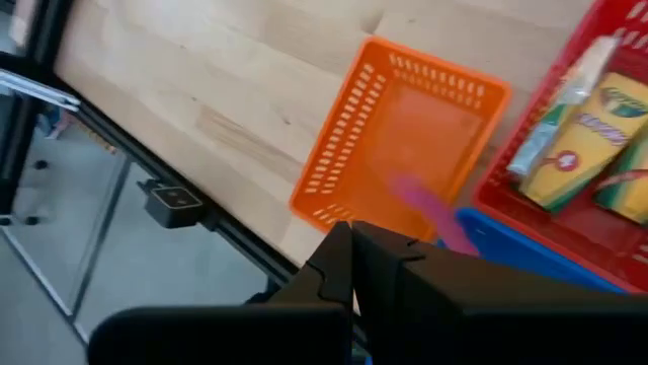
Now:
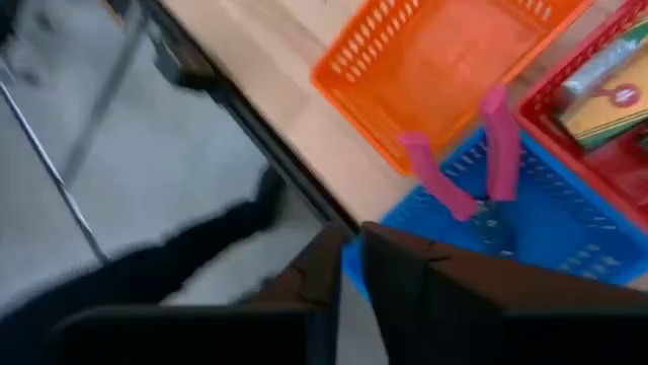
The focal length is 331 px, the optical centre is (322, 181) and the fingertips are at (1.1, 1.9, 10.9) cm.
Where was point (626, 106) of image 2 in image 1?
[571, 170]
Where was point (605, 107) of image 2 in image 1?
[554, 173]
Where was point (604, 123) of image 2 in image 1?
[559, 186]
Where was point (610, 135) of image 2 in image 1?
[569, 196]
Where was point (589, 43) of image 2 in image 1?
[519, 126]
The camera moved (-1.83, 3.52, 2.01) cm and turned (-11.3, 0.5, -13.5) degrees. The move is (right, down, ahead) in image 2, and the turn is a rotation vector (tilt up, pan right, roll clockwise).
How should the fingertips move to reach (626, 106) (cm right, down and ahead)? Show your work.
Match in image 1: (571, 170)
Lens distortion: small
Without the rotation = (571, 170) rotated by (11.3, -0.5, 13.5) degrees = (572, 163)
Disparity in y = 163 - 106 = 57 px
Pixels from centre = 163 - 181 = -18 px
Depth = (focal length * move down - pixels from centre * move ahead) / disparity = (331 * 3.52 - (-18) * 2.01) / 57 = (1165.12 - (-36.18)) / 57 = 1201.3 / 57 = 21.1 cm
Right of the camera ~ 19.6 cm
Down from the camera ~ -4.8 cm
From the fingertips = (right, down, depth) - fingertips = (19.6, -4.8, 21.1) - (1.1, 1.9, 10.9) = (18.5, -6.7, 10.2) cm
Is that point where the fingertips would close? no
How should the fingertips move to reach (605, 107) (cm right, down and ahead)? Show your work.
Match in image 1: (554, 173)
Lens distortion: small
Without the rotation = (554, 173) rotated by (11.3, -0.5, 13.5) degrees = (555, 162)
Disparity in y = 162 - 107 = 55 px
Pixels from centre = 162 - 181 = -19 px
Depth = (focal length * move down - pixels from centre * move ahead) / disparity = (331 * 3.52 - (-19) * 2.01) / 55 = (1165.12 - (-38.19)) / 55 = 1203.31 / 55 = 21.9 cm
Right of the camera ~ 19.0 cm
Down from the camera ~ -4.9 cm
From the fingertips = (right, down, depth) - fingertips = (19.0, -4.9, 21.9) - (1.1, 1.9, 10.9) = (17.9, -6.8, 11.0) cm
Is that point where the fingertips would close? no
